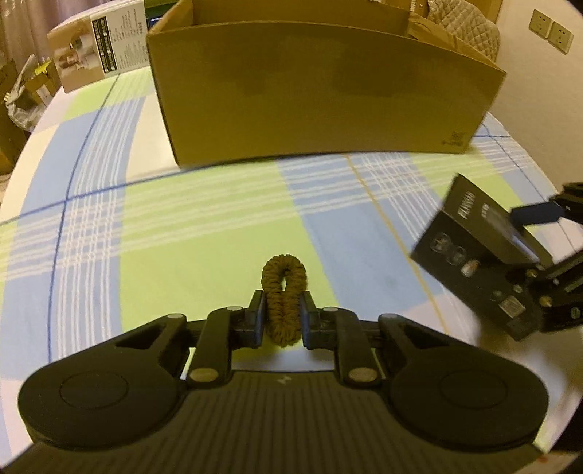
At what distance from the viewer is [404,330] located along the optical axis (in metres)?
0.09

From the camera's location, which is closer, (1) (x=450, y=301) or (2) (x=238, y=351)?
(2) (x=238, y=351)

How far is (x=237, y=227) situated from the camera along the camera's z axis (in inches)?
8.08

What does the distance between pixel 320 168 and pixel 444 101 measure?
144 millimetres

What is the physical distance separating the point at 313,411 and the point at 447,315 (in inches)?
6.75

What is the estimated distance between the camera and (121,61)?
0.33 meters

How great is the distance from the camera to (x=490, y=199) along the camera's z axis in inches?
6.71

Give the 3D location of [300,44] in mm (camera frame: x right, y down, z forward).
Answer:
(11, -128, 155)

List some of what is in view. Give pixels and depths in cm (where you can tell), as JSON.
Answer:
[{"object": "white printed carton", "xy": [98, 47], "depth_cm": 29.1}, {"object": "open brown cardboard box", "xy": [321, 95], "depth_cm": 19.6}, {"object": "brown braided hair tie", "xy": [285, 292]}, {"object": "checked tablecloth", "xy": [182, 226], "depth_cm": 20.2}]

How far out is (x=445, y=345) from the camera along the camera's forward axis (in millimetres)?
68

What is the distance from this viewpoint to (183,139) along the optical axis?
209mm

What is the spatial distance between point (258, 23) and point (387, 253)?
0.19 m

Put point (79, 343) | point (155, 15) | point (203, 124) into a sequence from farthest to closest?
point (155, 15) > point (203, 124) > point (79, 343)

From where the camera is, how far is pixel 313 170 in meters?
0.24

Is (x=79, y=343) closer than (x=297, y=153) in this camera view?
Yes

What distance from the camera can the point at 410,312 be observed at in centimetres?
17.3

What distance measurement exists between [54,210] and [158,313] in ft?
0.56

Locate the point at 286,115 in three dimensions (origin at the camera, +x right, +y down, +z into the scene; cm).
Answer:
(0.2, -9.5, 21.0)
